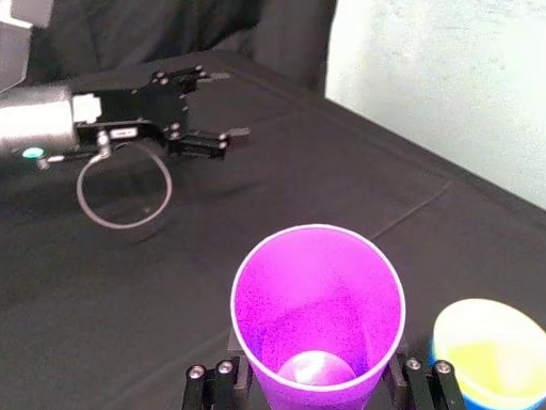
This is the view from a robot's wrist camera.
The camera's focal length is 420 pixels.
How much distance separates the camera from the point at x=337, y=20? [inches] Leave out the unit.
38.4
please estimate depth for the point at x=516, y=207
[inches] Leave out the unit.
18.5
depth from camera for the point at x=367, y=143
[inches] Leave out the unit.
22.9
